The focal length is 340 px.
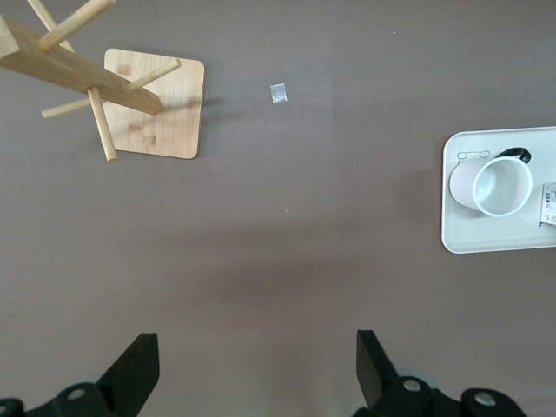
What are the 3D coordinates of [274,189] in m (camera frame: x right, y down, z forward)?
(-0.010, -0.039, 0.593)

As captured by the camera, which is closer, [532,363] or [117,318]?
[117,318]

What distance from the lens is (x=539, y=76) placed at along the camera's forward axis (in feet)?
1.880

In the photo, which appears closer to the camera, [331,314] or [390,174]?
[390,174]

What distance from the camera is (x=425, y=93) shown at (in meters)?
0.573

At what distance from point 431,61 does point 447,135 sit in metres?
0.129

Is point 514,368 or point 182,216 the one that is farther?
point 514,368

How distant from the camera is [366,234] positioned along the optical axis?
0.612 m

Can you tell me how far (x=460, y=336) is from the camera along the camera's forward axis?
652 mm

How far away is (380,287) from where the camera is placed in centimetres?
63.0

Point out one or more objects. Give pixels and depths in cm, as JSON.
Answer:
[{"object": "small scrap", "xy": [278, 93], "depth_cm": 56.6}, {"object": "cup", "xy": [501, 185], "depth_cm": 58.8}, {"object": "rack", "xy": [156, 114], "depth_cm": 56.1}]

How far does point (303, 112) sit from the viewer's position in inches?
22.52

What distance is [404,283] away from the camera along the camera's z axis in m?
0.630

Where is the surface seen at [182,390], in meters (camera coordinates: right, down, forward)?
(-0.193, 0.349, 0.655)

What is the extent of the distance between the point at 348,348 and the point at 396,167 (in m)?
0.356

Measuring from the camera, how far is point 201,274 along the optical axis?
2.018 feet

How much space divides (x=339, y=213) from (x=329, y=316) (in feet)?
0.653

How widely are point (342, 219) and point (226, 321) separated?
290mm
